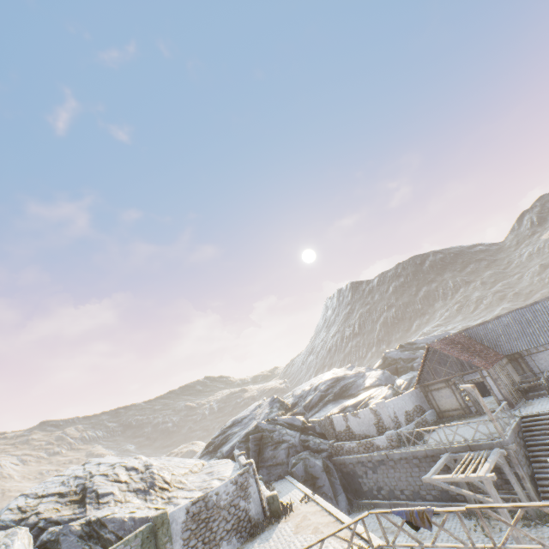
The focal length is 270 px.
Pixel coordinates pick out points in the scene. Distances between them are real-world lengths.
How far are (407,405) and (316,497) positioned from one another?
11.1 metres

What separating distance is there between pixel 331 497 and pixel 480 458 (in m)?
11.7

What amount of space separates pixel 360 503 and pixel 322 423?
23.0 ft

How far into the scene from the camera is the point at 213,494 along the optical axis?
1489 centimetres

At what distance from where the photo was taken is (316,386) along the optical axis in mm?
38781

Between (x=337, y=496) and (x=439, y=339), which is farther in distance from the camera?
(x=439, y=339)

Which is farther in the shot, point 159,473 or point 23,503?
point 159,473

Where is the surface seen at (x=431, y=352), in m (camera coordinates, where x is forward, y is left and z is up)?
(23.47, -13.46, -6.71)

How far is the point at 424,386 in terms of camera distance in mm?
24125

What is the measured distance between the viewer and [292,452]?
2470 cm

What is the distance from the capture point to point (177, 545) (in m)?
12.7

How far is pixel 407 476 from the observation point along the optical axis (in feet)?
62.8

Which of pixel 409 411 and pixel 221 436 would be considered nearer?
pixel 409 411

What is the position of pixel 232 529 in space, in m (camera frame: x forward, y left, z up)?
(14.67, 2.22, -13.64)

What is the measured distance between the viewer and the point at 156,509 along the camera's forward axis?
15.8 meters

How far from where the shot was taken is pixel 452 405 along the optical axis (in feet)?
73.8

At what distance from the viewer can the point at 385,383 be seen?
34.7 meters

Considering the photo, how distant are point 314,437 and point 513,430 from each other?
52.3 feet

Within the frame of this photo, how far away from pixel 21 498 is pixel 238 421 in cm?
2103

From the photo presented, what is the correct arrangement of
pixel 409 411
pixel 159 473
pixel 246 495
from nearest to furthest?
pixel 246 495, pixel 159 473, pixel 409 411

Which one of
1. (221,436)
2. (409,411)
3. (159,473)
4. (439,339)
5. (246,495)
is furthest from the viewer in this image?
(221,436)

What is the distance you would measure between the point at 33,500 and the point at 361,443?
23.0 metres

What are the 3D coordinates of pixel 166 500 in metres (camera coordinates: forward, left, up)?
(18.31, 7.18, -15.08)
